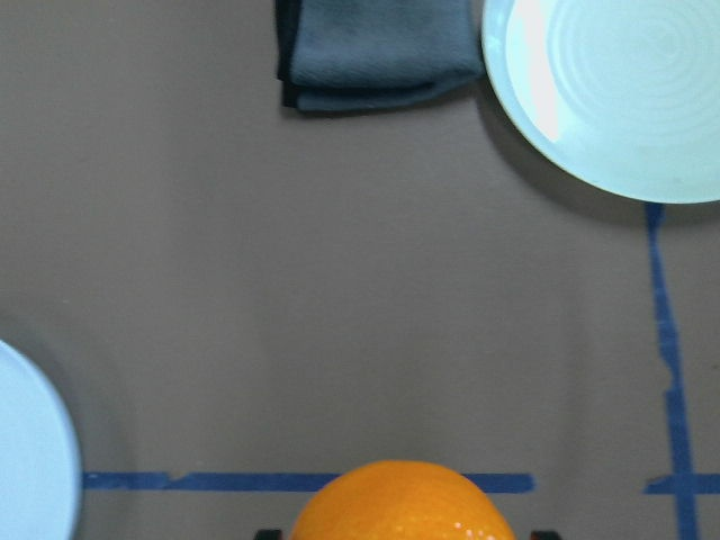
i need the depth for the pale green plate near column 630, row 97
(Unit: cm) 28.1 cm
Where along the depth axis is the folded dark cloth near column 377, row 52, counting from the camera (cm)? 28.4 cm
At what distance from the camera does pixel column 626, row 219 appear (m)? 0.277 m
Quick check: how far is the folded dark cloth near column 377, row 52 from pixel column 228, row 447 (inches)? 9.1 in
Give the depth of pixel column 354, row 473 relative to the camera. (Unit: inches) 7.0 in
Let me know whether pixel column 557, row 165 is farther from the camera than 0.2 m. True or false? True
